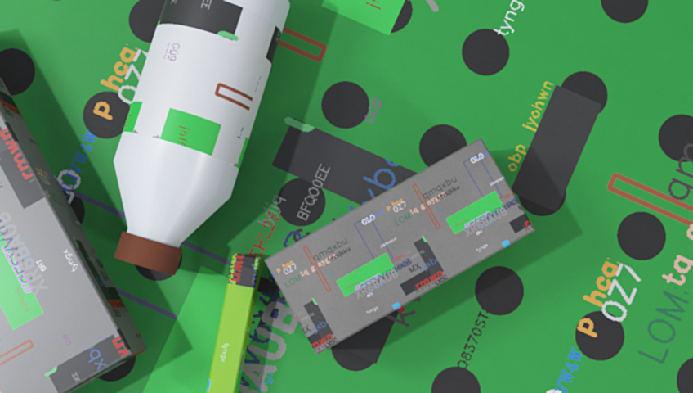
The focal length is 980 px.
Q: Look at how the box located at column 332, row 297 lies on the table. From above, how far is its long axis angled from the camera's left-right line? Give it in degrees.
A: 29 degrees
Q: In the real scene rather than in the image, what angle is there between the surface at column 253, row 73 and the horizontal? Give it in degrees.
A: 59 degrees
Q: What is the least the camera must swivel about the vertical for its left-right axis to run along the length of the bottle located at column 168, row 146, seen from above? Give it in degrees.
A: 73 degrees
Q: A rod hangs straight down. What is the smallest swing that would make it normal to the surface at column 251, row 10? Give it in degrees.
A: 34 degrees
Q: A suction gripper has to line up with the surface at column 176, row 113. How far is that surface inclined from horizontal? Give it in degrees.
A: 3 degrees
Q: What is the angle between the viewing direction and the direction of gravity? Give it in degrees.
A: 6 degrees
